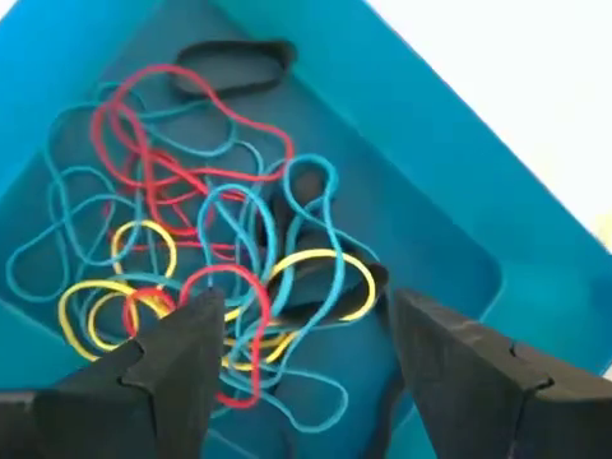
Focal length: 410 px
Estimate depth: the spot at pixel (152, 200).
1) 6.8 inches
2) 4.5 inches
1

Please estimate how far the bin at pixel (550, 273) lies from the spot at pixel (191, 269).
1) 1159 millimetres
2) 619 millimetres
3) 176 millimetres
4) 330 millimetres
3

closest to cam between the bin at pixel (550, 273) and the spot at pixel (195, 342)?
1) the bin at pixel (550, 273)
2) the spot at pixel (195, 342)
2

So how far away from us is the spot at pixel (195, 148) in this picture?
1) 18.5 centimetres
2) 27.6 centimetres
1

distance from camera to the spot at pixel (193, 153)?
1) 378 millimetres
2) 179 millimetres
2

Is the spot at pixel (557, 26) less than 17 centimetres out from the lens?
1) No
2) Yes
1

